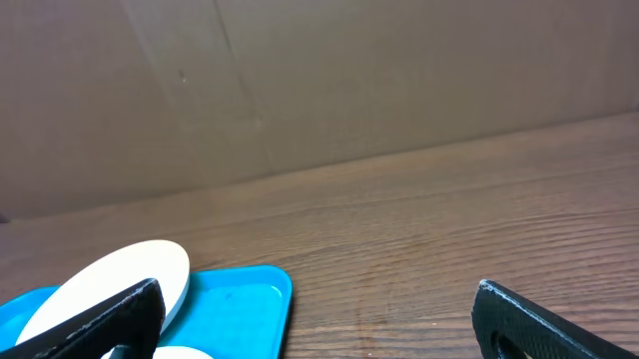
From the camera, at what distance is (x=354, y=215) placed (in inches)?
18.05

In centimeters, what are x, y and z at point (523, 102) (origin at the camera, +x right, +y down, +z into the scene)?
(35.4, -13.0, 54.9)

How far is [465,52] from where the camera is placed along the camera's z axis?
0.517 m

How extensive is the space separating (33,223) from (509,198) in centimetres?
95.8

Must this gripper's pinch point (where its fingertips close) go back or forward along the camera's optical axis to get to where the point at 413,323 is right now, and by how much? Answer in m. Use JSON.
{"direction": "forward", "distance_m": 0.189}

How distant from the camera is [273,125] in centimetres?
60.5

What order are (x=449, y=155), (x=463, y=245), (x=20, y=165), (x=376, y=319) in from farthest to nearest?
1. (x=20, y=165)
2. (x=449, y=155)
3. (x=463, y=245)
4. (x=376, y=319)

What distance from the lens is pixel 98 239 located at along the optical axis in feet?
1.906

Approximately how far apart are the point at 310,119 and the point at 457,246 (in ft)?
1.127

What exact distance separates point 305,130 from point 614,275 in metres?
0.464

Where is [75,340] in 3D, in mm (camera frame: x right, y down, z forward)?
(-47, 31, 62)

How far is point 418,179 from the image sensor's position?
510 mm

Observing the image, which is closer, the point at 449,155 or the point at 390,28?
the point at 390,28

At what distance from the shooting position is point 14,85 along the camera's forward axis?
60.3 cm

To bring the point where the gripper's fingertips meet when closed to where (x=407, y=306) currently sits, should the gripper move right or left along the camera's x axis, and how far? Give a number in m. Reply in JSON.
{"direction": "right", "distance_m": 0.085}

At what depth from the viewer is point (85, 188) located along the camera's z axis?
2.348 ft

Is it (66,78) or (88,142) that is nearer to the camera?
(66,78)

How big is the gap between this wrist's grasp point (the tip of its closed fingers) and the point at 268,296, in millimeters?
278

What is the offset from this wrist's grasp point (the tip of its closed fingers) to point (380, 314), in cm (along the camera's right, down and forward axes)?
(6.0, 9.2, 20.5)

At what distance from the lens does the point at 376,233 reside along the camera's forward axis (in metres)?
0.411

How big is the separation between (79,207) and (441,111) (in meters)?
0.812

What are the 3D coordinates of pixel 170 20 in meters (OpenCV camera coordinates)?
(-0.239, -0.258, 0.524)

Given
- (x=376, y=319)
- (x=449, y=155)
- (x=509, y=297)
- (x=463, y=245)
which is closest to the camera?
(x=509, y=297)

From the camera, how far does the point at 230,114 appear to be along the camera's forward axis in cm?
60.0

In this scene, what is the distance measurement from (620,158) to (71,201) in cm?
102.4

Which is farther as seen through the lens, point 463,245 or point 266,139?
point 266,139

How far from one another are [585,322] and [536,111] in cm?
41.8
